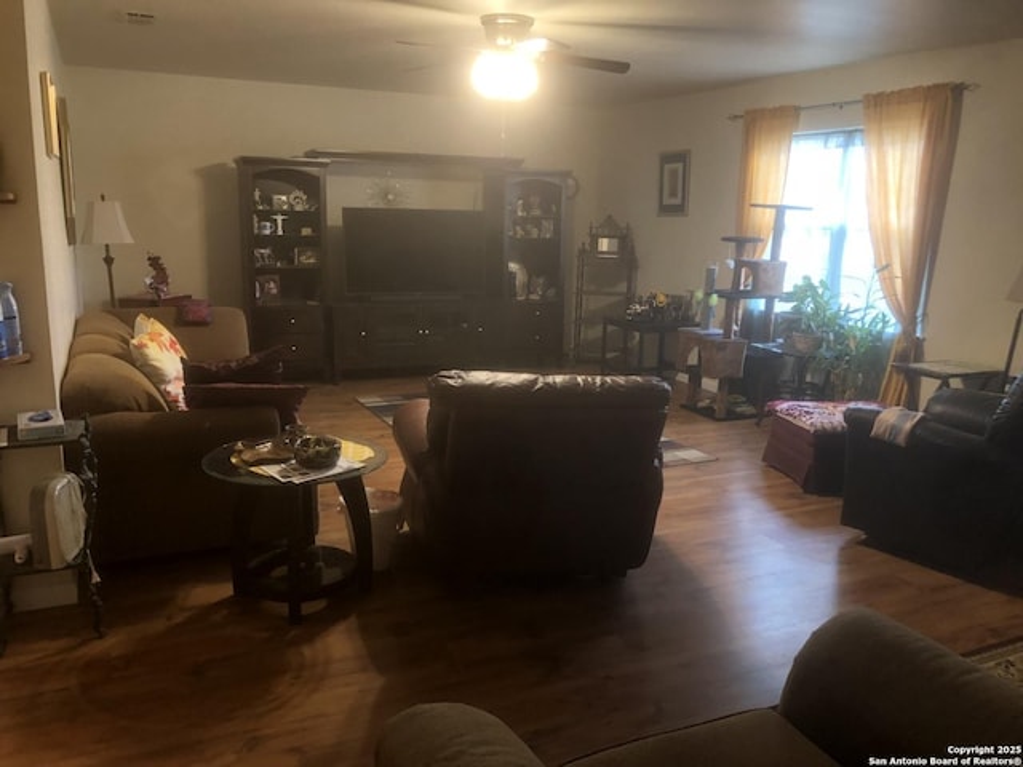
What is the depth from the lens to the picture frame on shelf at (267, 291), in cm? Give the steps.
Edge pixels: (267, 274), (267, 303)
Actual size parallel to the image plane ≈ 24.2 cm
Size in pixels = 303 - 274 = 29 px
Focal length ≈ 780 px
Depth = focal length × actual size / size in pixels = 780 × 24.2 / 29 = 650.9 cm
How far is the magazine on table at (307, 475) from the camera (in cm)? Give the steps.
Edge pixels: (257, 475), (364, 463)
Actual size parallel to the image plane ≈ 35.0 cm
Size in pixels = √((364 - 257)² + (475 - 463)²) = 108 px
Depth = focal length × actual size / size in pixels = 780 × 35.0 / 108 = 252.8 cm
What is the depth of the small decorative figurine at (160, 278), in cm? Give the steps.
Edge pixels: (157, 254), (158, 302)
Actual size parallel to the image plane ≈ 34.3 cm
Size in pixels = √((158 - 157)² + (302 - 254)²) = 48 px
Depth = focal length × actual size / size in pixels = 780 × 34.3 / 48 = 557.4 cm
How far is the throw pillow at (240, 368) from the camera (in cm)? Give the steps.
Edge pixels: (185, 379), (283, 363)
Actual size parallel to the image plane ≈ 38.7 cm
Size in pixels = √((283 - 185)² + (379 - 363)²) = 99 px
Depth = focal length × actual size / size in pixels = 780 × 38.7 / 99 = 304.9 cm
